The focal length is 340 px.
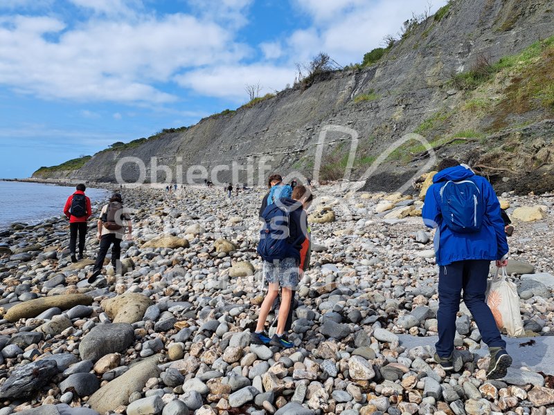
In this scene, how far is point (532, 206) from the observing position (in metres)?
8.73

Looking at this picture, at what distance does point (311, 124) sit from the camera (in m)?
36.0

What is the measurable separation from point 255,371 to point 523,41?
2829 centimetres

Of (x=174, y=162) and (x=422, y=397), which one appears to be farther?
(x=174, y=162)

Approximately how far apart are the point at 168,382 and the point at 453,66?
99.3ft

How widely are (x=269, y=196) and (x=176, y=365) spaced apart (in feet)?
7.65

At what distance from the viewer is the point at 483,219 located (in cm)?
295

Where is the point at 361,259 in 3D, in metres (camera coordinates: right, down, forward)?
(1.74, 1.06, 7.08)

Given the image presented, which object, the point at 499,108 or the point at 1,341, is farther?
the point at 499,108

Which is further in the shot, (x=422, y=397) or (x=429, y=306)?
(x=429, y=306)

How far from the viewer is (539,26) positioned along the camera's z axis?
74.2ft

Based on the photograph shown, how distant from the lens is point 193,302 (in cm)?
542

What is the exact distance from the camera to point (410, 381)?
2.94 m

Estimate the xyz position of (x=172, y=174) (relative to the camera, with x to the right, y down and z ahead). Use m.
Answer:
(-18.57, -5.82, 60.75)

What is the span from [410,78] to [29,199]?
40869 millimetres

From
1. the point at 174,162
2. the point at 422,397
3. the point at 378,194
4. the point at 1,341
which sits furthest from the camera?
the point at 174,162

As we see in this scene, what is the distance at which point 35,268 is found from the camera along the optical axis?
8.55m

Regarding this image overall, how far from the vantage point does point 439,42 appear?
2928 centimetres

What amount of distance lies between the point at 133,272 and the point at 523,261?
24.2 ft

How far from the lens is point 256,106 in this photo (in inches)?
1977

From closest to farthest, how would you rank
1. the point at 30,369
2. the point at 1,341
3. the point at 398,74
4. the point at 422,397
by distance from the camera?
the point at 422,397
the point at 30,369
the point at 1,341
the point at 398,74

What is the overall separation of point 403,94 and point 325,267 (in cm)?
2593

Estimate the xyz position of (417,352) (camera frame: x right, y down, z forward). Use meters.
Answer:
(1.39, 1.43, 3.38)
